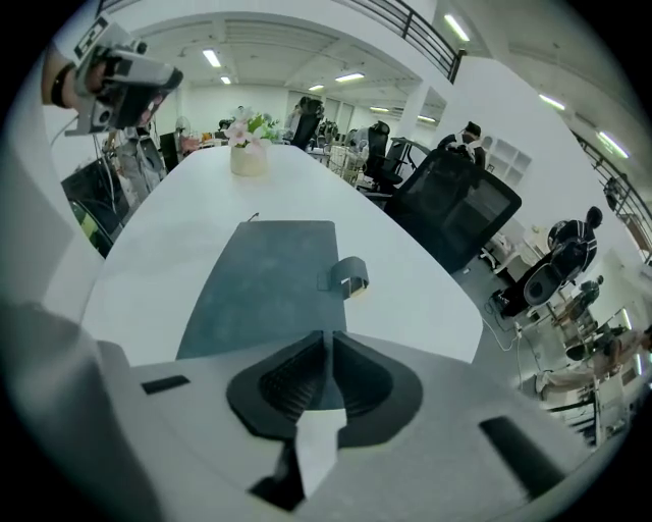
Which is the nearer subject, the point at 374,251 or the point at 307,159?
the point at 374,251

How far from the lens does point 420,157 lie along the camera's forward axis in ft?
6.72

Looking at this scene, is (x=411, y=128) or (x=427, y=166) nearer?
(x=427, y=166)

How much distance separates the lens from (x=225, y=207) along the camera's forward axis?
263 millimetres

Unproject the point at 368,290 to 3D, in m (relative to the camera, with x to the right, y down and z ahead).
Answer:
(0.054, 0.046, 0.198)

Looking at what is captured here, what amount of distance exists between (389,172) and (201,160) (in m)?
2.39

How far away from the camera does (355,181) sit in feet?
8.71

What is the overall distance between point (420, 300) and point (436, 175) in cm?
67.7

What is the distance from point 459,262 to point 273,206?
640 millimetres

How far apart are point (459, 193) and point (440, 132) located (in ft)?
11.91

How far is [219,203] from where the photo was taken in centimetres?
27.0

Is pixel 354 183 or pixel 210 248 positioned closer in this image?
pixel 210 248

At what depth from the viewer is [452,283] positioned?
0.796 ft

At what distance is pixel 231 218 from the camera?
24.2 centimetres

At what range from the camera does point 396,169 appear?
7.247 feet

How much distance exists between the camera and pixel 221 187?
0.32 m

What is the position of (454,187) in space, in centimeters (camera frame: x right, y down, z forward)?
(54.2, -29.5, 50.7)

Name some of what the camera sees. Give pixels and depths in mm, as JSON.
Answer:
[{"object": "black office chair", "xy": [458, 214], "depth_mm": 491}]
